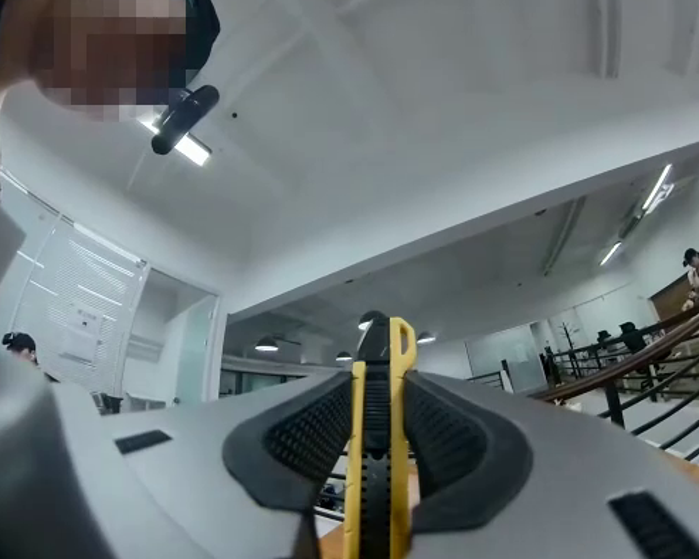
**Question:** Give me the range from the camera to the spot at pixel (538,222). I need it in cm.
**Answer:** 327.8

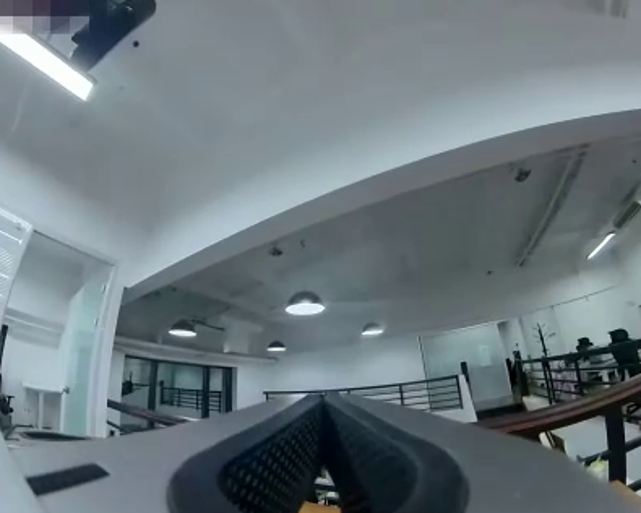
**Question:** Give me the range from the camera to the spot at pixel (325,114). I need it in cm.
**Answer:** 173.7

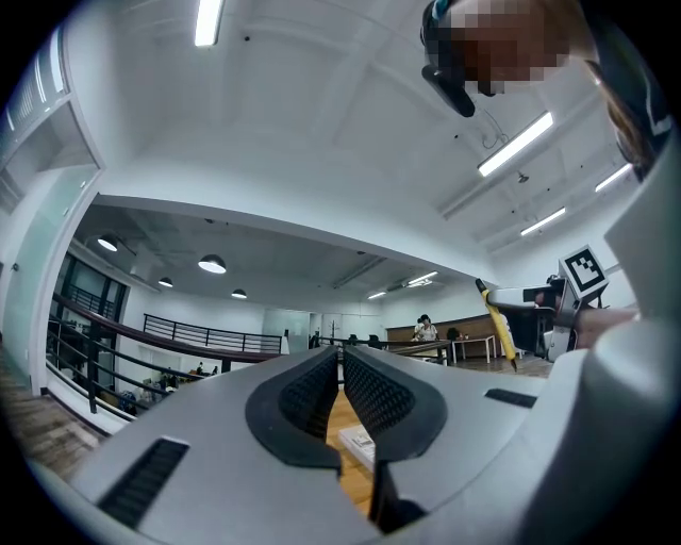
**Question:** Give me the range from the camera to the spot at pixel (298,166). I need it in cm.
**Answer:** 182.4

